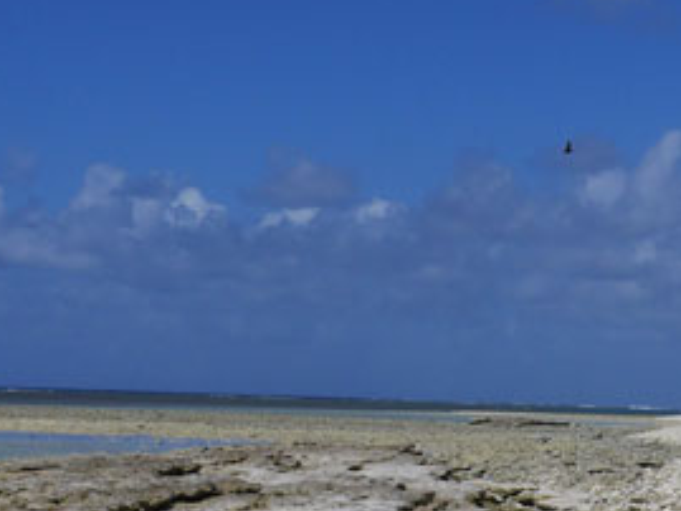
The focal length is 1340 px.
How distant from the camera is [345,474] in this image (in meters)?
21.1

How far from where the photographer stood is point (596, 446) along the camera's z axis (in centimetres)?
3380

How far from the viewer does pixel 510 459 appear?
27.7 metres

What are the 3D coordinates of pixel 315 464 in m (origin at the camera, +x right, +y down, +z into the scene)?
(-0.38, 3.66, 23.52)

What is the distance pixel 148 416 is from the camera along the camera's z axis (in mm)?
65718

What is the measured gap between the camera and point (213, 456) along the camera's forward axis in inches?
993

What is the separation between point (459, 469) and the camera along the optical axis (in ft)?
77.0

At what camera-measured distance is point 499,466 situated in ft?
82.5

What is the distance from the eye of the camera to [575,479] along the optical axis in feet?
72.0

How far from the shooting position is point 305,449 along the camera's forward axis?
94.4ft
